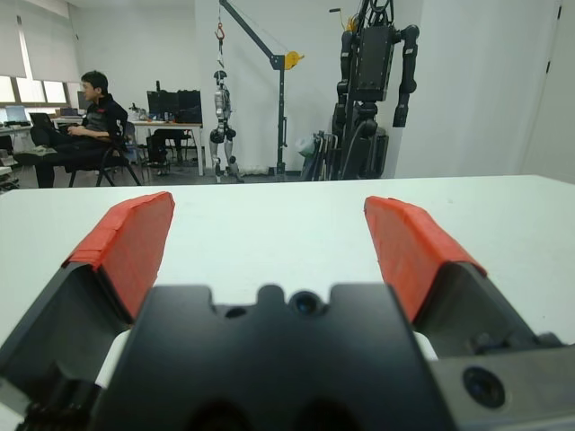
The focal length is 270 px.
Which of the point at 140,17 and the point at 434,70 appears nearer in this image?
the point at 434,70

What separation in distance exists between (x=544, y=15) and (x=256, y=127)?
2606 millimetres

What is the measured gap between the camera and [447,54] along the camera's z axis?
2.022 m

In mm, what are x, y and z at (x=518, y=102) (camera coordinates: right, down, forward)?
(1976, -981, 2096)

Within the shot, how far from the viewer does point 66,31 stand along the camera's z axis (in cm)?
398.7

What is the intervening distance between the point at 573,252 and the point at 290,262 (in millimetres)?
398

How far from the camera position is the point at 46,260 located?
0.345 meters

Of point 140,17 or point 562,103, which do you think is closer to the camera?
point 562,103

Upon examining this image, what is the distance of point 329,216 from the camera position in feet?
1.615

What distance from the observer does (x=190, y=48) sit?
3.609 metres

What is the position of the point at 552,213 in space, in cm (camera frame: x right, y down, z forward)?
(55.0, -2.5, 51.1)

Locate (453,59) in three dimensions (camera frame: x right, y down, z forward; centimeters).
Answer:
(139.2, -126.7, 203.1)

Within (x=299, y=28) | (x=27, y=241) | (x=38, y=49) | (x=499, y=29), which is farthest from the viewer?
(x=38, y=49)

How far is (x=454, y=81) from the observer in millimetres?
2084

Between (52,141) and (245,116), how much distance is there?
187.2 centimetres

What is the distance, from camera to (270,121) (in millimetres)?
3144

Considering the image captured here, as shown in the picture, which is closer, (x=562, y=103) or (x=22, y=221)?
(x=22, y=221)

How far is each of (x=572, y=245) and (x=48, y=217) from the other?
0.859 meters

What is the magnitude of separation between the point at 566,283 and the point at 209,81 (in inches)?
131.38

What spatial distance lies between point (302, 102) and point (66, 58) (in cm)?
372.9

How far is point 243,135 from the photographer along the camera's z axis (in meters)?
3.216

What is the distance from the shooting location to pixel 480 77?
2.051 meters

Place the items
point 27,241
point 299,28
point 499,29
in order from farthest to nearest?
point 299,28 → point 499,29 → point 27,241
